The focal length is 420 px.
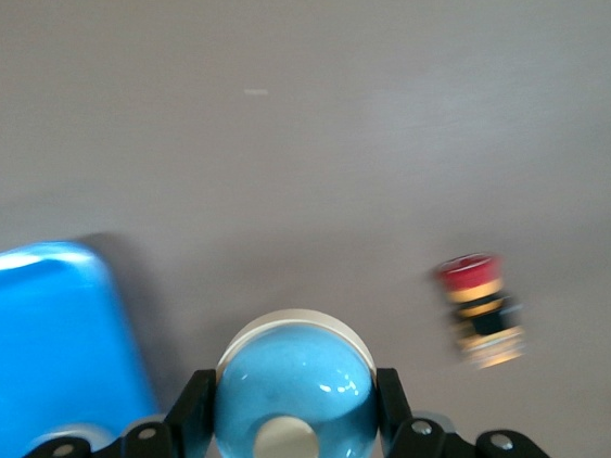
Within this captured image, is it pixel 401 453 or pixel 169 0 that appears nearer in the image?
pixel 401 453

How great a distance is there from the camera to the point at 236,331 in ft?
1.13

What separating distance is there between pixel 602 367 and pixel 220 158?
34.4 cm

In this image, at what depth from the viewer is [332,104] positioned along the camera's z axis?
32.1cm

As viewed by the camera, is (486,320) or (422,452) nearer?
(422,452)

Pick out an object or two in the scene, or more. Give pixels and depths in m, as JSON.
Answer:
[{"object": "red push button", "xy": [478, 309], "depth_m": 0.299}, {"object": "tray", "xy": [49, 342], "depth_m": 0.354}, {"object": "light-blue bell", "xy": [295, 401], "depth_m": 0.127}]

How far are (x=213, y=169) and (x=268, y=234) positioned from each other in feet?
0.22

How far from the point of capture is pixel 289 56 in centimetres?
32.1

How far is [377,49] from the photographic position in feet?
1.03

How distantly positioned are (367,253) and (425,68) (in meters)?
0.15

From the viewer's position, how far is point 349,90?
319 mm

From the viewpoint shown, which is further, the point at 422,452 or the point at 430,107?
the point at 430,107

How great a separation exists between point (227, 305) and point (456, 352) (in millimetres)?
188

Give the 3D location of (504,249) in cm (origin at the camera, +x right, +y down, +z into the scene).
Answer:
(15.4, 1.6, 31.9)

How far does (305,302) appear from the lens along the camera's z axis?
1.105 feet

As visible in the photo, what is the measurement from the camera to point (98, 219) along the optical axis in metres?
0.34

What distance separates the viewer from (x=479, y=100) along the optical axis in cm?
31.1

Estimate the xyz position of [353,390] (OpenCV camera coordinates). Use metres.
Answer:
(0.015, 0.052, 0.133)
